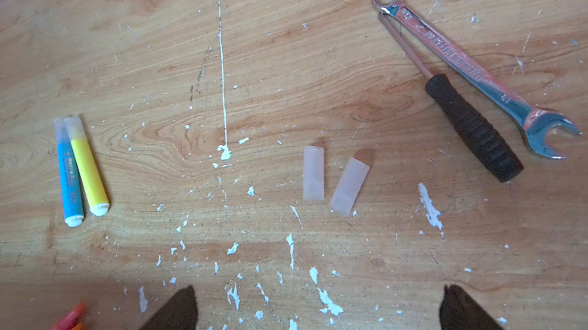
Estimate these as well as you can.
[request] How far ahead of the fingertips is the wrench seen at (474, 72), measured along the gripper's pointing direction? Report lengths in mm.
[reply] Around 131 mm forward.
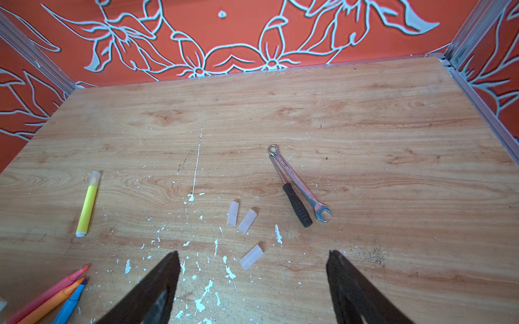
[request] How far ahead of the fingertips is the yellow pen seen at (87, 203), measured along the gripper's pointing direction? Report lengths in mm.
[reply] Around 234 mm forward.
